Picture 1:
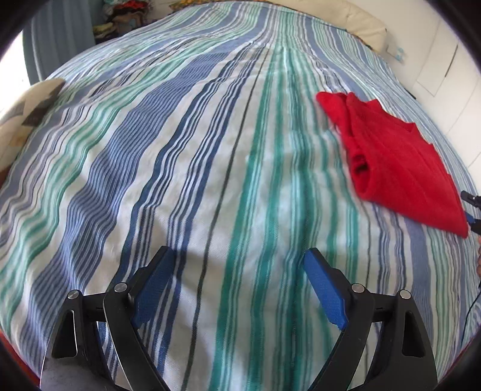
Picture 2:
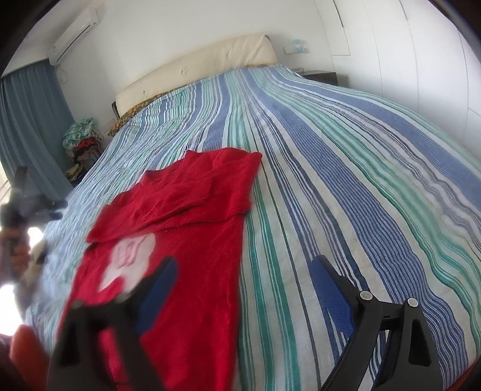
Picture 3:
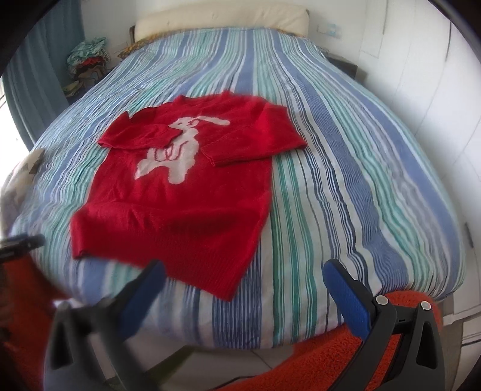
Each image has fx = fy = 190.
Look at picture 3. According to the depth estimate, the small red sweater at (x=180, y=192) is 0.246 m from the camera.
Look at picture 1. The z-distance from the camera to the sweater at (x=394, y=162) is 0.171 m.
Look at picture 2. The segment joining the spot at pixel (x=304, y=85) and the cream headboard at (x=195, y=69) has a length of 1.067 m.
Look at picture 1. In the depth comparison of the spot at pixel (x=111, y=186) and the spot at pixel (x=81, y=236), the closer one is the spot at pixel (x=81, y=236).
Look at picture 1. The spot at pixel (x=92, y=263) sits 0.087 m from the camera.
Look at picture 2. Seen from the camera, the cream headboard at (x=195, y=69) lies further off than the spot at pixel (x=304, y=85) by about 0.553 m.
